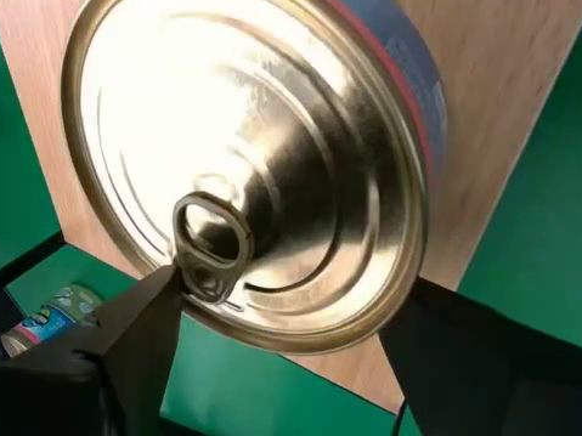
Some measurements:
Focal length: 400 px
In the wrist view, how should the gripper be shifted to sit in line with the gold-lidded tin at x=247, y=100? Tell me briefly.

Approximately 0.8 cm left and 5.0 cm up.

